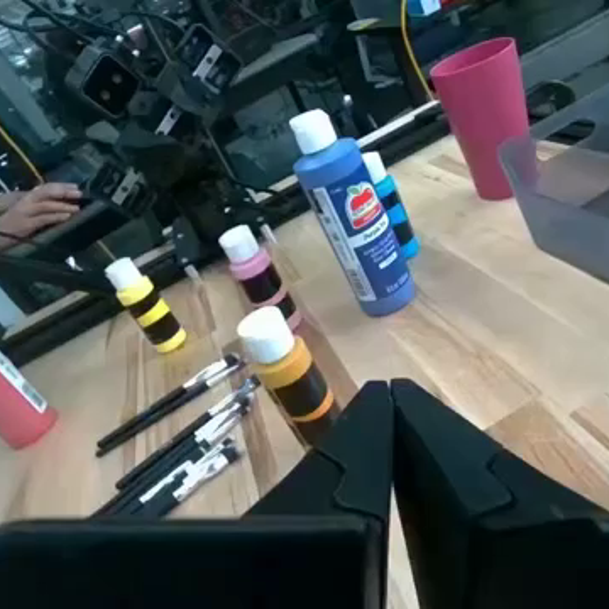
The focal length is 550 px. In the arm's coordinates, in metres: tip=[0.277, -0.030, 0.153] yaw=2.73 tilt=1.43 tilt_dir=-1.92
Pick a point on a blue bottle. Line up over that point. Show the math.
Blue bottle: pixel (330, 170)
Where the gripper would land: below the picture
Error right in the picture ≈ -0.032 m
Error up in the picture ≈ 0.297 m
Picture right, in the arm's axes = (cos(yaw), sin(yaw)) = (cos(2.73), sin(2.73)) = (-0.916, 0.400)
Picture up, in the arm's axes = (-sin(yaw), cos(yaw)) = (-0.400, -0.916)
Move = error right · picture right + error up · picture up = -0.032 · (-0.916, 0.400) + 0.297 · (-0.400, -0.916) = (-0.089, -0.285) m
New position = tip + move = (0.277, -0.030) + (-0.089, -0.285) = (0.188, -0.315) m
Distance to move = √((-0.089)² + (-0.285)²) = 0.299 m
Lined up already (within 0.02 m)? 0.299 ≥ 0.02, so no
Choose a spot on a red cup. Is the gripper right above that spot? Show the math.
Red cup: pixel (477, 75)
Where the gripper would land: below the picture
Error right in the picture ≈ 0.099 m
Error up in the picture ≈ 0.411 m
Picture right, in the arm's axes = (cos(yaw), sin(yaw)) = (cos(2.73), sin(2.73)) = (-0.916, 0.400)
Picture up, in the arm's axes = (-sin(yaw), cos(yaw)) = (-0.400, -0.916)
Move = error right · picture right + error up · picture up = 0.099 · (-0.916, 0.400) + 0.411 · (-0.400, -0.916) = (-0.255, -0.337) m
New position = tip + move = (0.277, -0.030) + (-0.255, -0.337) = (0.022, -0.367) m
Distance to move = √((-0.255)² + (-0.337)²) = 0.423 m
Lined up (within 0.02 m)? 0.423 ≥ 0.02, so no
